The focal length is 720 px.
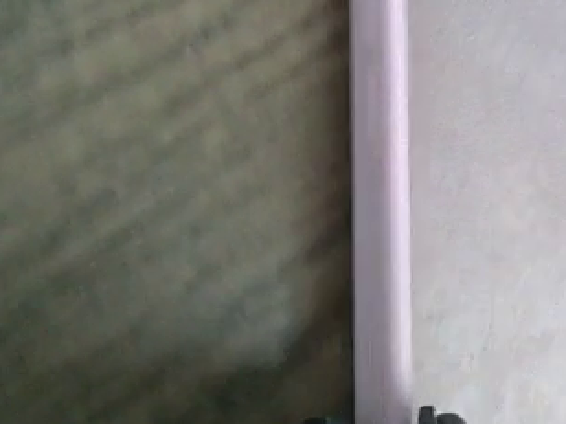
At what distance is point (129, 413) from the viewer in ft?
0.297

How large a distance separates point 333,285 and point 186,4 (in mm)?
43

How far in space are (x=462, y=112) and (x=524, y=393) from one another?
0.046 m

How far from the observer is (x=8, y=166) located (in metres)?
0.088

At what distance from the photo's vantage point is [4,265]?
87 mm

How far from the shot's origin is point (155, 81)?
96 millimetres

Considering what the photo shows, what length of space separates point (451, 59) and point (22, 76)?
62mm

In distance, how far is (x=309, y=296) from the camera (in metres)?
0.101

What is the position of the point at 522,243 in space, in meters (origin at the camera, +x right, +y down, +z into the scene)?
(0.039, 0.005, 0.114)

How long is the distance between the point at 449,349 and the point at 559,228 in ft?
0.099

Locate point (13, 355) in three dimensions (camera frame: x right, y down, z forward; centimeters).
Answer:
(-3.0, 1.6, 8.6)

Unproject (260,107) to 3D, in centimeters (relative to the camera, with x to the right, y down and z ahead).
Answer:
(-0.3, -1.5, 10.1)

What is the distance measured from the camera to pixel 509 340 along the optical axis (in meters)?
0.110

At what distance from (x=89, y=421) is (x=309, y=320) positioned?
1.20 inches

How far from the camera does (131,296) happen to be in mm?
92

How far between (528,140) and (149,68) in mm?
62

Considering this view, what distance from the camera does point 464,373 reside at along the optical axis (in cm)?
10.7

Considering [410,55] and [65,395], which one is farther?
[410,55]

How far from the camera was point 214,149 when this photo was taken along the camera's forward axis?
98 millimetres

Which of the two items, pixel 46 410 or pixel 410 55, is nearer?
pixel 46 410
